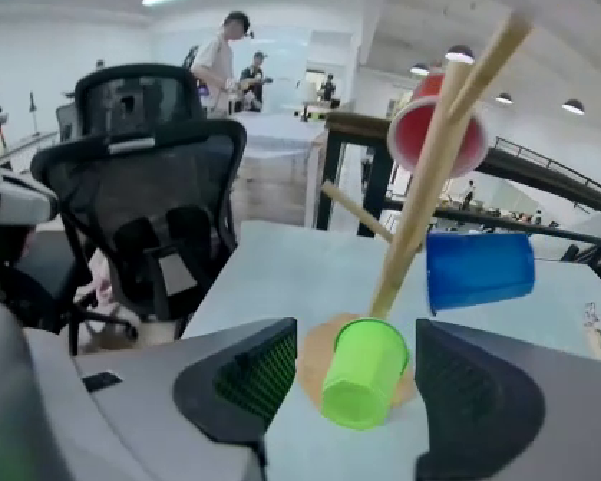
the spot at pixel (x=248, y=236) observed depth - 52 cm
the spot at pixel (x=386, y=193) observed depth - 60 cm
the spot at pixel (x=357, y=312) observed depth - 36 cm
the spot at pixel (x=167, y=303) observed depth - 71 cm
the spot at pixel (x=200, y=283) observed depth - 76 cm
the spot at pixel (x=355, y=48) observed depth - 331 cm
